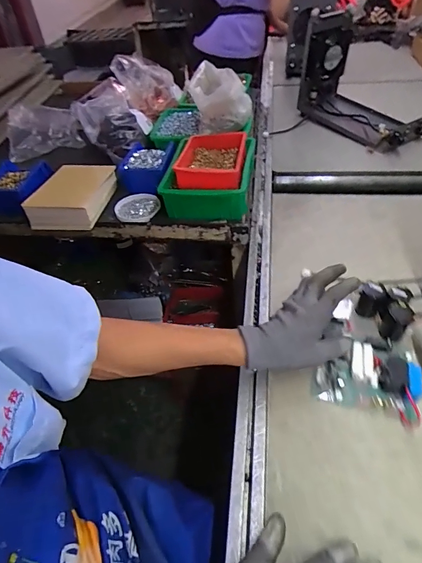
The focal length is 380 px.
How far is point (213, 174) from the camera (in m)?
0.78
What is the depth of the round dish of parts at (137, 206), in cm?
82.3
